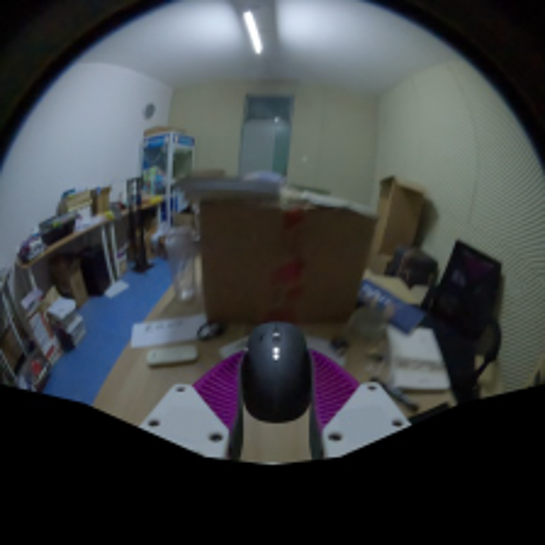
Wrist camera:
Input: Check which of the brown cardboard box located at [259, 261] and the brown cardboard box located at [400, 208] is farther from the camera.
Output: The brown cardboard box located at [400, 208].
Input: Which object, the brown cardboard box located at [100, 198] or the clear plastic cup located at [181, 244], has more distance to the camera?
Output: The brown cardboard box.
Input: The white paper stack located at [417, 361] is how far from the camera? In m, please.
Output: 0.403m.
